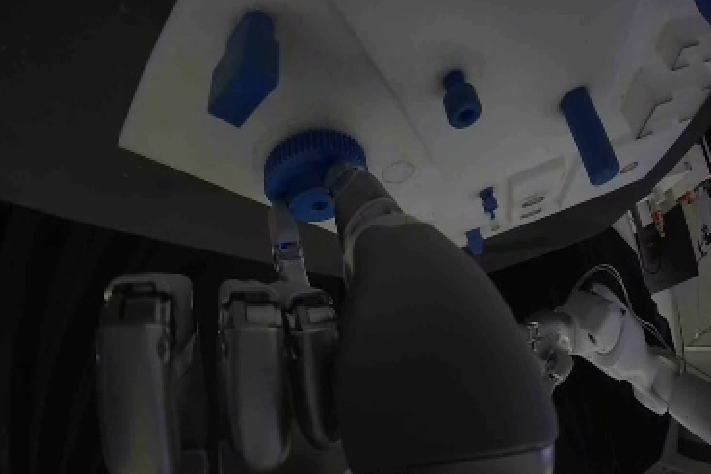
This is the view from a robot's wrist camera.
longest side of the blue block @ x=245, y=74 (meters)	0.030
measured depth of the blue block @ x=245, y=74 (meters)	0.059
